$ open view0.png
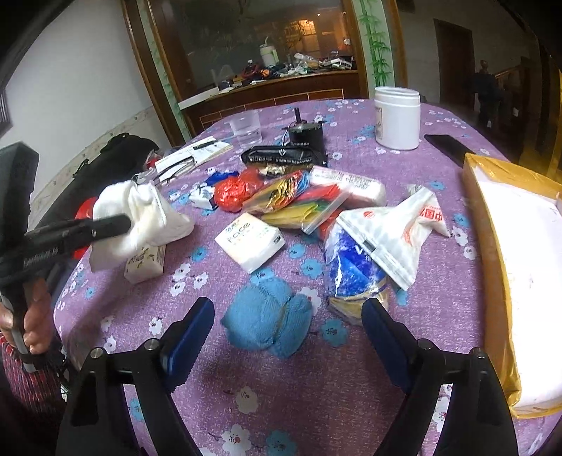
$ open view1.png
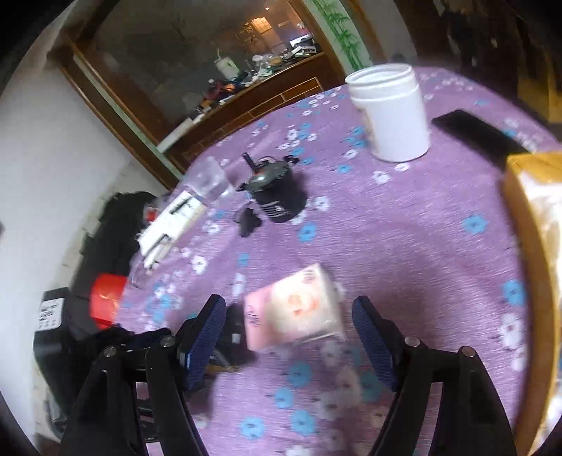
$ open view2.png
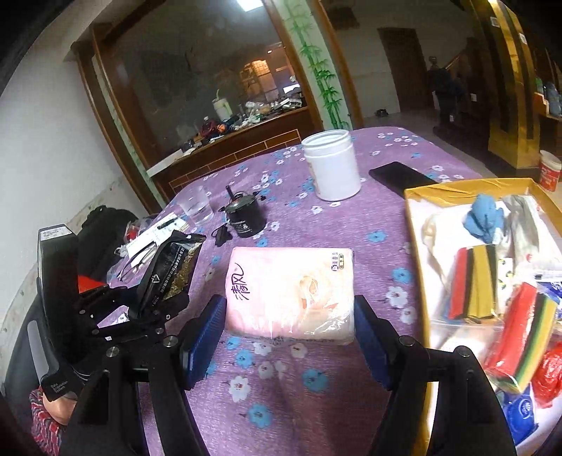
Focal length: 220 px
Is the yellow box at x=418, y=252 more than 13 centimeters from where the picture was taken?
yes

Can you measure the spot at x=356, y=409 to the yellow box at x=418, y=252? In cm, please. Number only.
14.5

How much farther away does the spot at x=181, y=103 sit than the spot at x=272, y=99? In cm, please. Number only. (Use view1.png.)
19.0

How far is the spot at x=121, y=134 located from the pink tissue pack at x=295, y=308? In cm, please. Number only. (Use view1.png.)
179.6

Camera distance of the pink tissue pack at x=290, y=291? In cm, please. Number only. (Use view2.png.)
11.2

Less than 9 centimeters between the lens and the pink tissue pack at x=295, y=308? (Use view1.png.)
no

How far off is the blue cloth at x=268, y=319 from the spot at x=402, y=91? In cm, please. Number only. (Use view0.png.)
39.3

